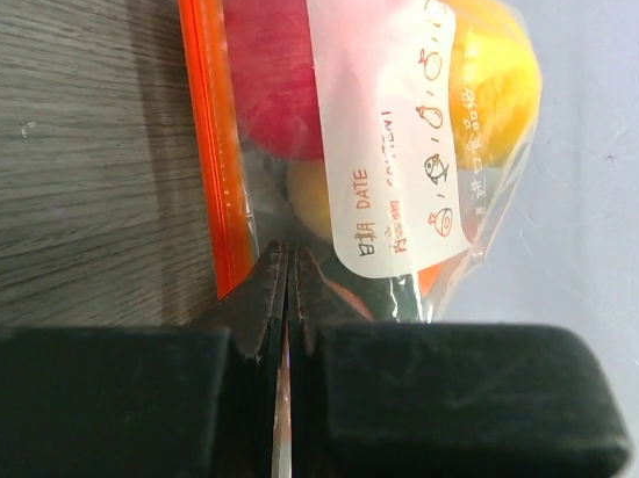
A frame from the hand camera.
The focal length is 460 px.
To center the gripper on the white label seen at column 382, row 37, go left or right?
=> With respect to the fingers, the white label is located on the right.
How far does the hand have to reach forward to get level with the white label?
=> Counting only the direction the gripper points, the white label is ahead of the jaw tips by 4 centimetres.
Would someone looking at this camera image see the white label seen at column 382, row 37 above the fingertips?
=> Yes.
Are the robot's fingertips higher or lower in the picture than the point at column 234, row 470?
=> The robot's fingertips are higher in the picture.
